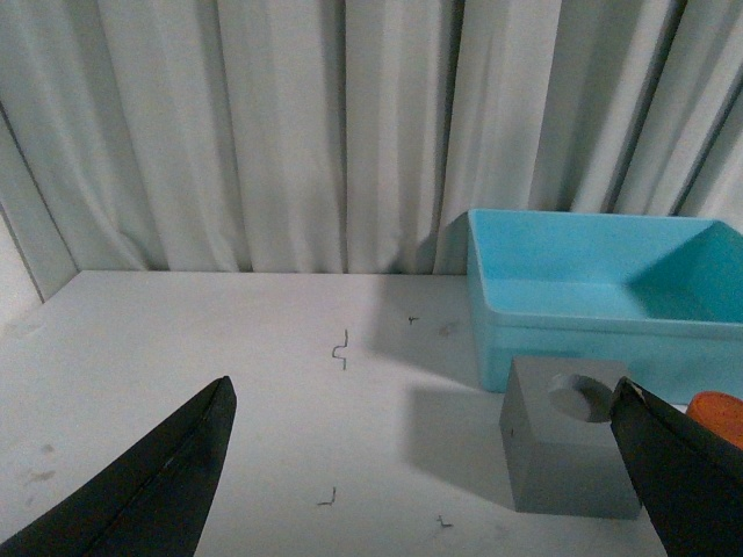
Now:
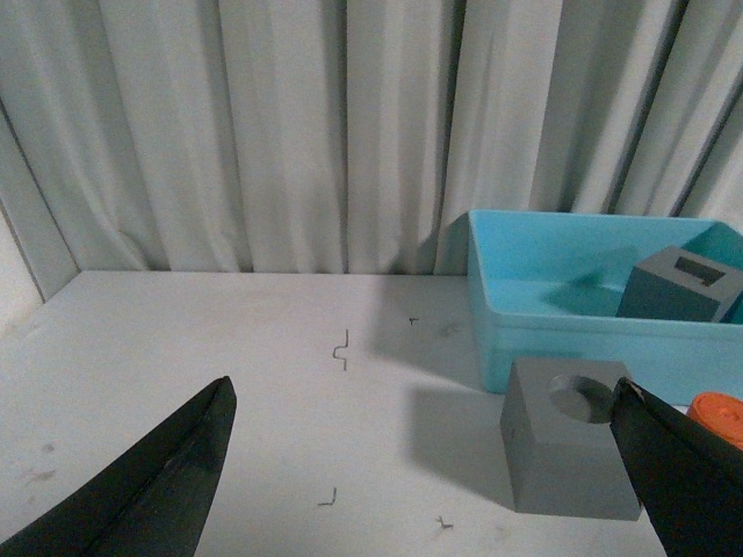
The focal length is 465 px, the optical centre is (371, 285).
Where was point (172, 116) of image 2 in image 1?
[170, 116]
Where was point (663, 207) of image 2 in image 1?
[662, 206]
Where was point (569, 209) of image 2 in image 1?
[568, 208]
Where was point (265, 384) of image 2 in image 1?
[264, 384]
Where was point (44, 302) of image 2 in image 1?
[43, 302]
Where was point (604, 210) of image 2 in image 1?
[603, 209]
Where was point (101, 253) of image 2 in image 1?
[100, 253]
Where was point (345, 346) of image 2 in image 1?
[344, 345]
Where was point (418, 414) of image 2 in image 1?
[417, 414]
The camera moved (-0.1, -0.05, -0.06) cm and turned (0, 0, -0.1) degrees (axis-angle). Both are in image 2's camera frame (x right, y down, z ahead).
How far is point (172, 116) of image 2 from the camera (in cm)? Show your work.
In image 1: (170, 116)
Lens distortion: small
With the camera's turn undone = (170, 116) rotated by (0, 0, 0.1) degrees = (170, 116)
Shift in x = 170 - 172 = -2 px, too small to triangulate
Estimated depth ≈ 53.5 cm
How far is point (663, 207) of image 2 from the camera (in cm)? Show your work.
In image 1: (662, 206)
Lens distortion: small
With the camera's turn undone = (662, 206) rotated by (0, 0, 0.1) degrees = (662, 207)
Shift in x = 662 - 663 = -1 px, too small to triangulate
Estimated depth ≈ 59.2 cm
